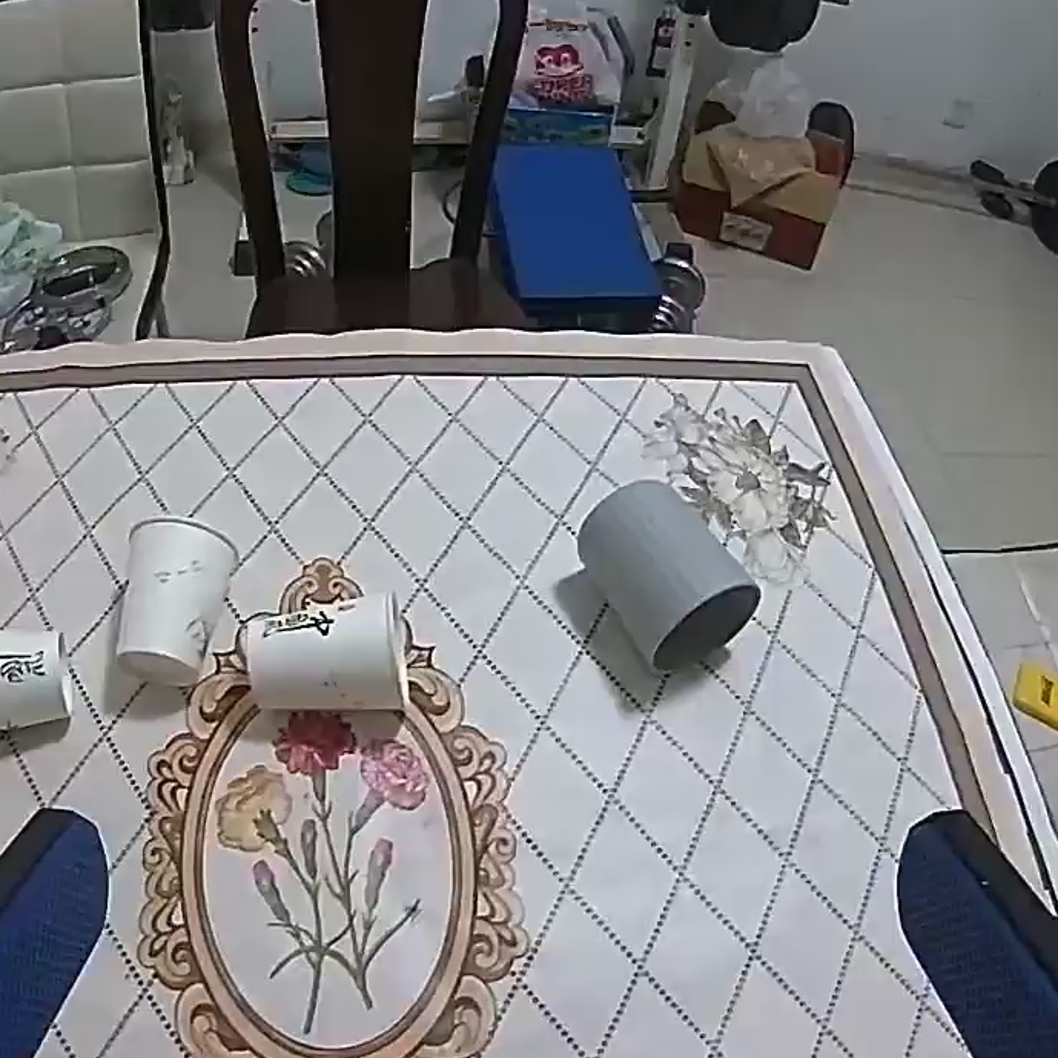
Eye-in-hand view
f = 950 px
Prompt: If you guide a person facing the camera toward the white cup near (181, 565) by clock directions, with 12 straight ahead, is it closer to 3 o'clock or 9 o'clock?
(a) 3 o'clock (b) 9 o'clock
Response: (a)

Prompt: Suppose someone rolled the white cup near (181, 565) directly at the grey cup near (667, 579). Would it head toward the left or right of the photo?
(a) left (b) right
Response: (b)

